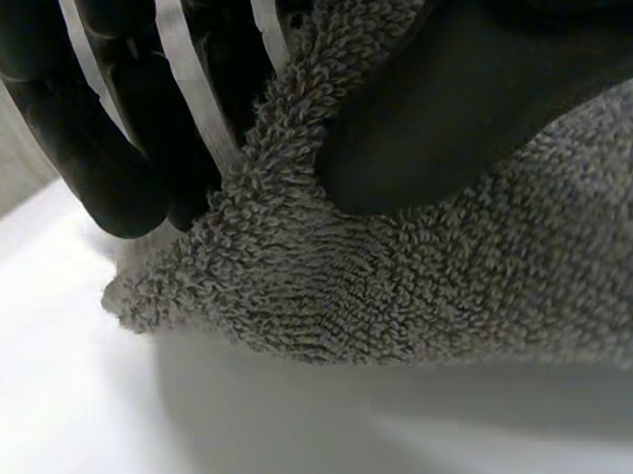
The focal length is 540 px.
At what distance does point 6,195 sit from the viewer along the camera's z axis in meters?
0.543

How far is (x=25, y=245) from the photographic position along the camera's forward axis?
0.417 meters

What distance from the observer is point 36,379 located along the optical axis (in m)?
0.259

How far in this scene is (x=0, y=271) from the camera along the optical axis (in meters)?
0.391

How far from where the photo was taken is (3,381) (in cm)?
26.5
